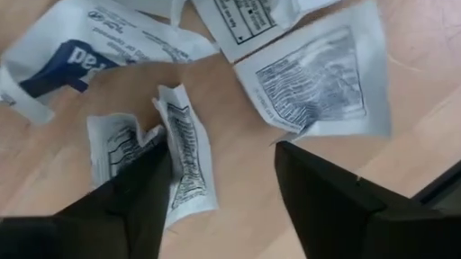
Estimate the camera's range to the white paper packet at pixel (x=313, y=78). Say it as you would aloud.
ten centimetres
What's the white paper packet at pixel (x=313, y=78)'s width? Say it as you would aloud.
five centimetres
